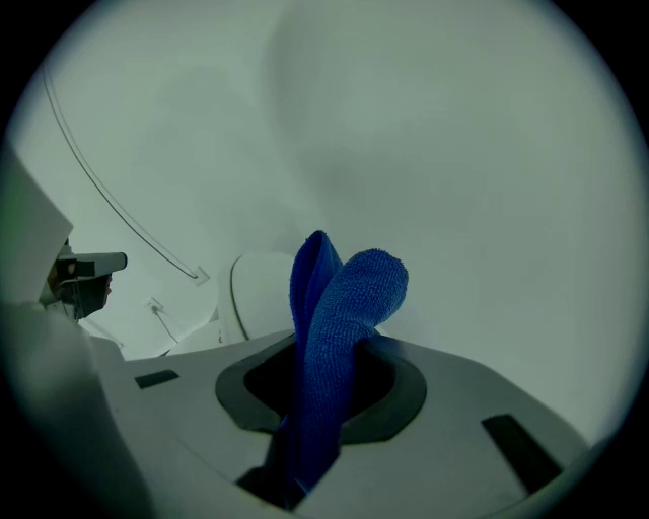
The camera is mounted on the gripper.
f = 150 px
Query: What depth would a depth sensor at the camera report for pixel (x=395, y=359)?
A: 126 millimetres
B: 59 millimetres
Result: B
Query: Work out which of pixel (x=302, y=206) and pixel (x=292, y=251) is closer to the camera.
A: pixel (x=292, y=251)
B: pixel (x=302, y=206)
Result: B
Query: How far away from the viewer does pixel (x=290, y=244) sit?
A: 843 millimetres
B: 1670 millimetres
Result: A
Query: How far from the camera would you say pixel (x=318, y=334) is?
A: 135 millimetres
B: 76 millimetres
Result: B
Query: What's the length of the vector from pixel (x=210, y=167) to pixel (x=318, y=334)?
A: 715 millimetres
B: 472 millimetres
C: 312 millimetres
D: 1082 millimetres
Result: A
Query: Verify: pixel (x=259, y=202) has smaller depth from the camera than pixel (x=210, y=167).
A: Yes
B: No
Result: B
